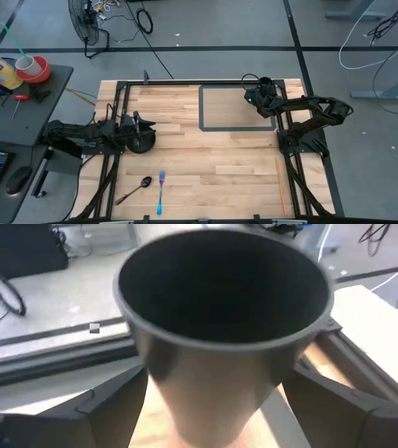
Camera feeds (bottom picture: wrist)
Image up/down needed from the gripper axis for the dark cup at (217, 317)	up
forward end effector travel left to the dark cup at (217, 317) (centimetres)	3.4
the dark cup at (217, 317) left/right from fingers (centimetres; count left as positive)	-0.3
